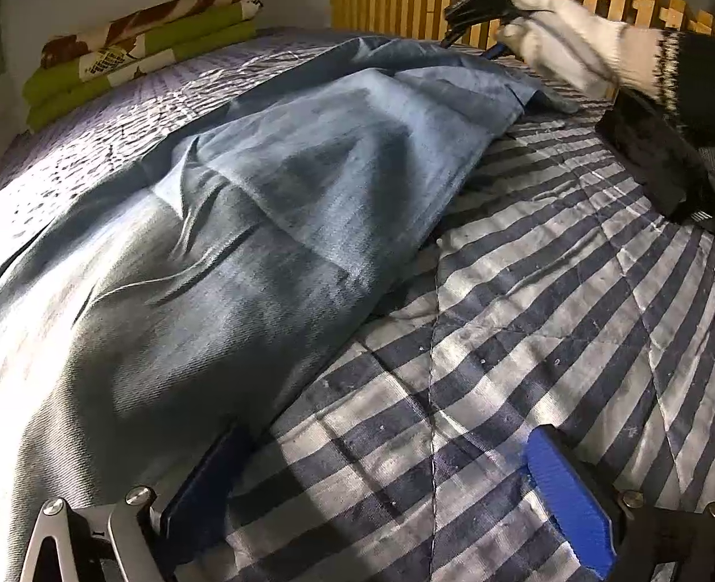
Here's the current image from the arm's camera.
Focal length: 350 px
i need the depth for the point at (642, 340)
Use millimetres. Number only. 123
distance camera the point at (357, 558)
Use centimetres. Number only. 8.1
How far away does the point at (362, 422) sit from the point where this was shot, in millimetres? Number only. 111
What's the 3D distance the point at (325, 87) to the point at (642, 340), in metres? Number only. 0.320
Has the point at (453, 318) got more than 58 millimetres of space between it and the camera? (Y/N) Y
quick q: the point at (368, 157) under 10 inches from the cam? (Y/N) Y
